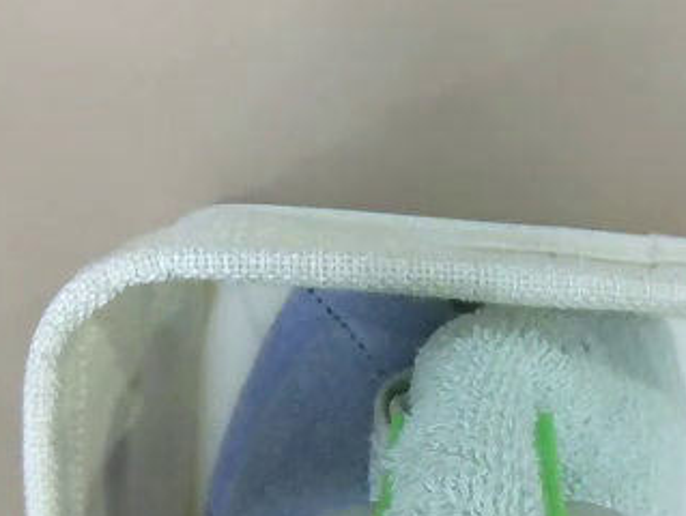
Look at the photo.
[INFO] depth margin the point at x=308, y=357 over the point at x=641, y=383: 10.0 centimetres
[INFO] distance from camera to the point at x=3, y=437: 28.5 centimetres
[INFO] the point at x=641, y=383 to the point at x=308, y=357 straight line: 12.6 centimetres
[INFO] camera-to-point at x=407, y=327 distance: 24.7 centimetres
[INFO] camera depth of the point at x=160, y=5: 26.8 centimetres
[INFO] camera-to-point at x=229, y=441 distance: 27.1 centimetres
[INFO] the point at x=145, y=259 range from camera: 13.7 centimetres
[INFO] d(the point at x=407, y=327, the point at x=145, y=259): 12.5 centimetres
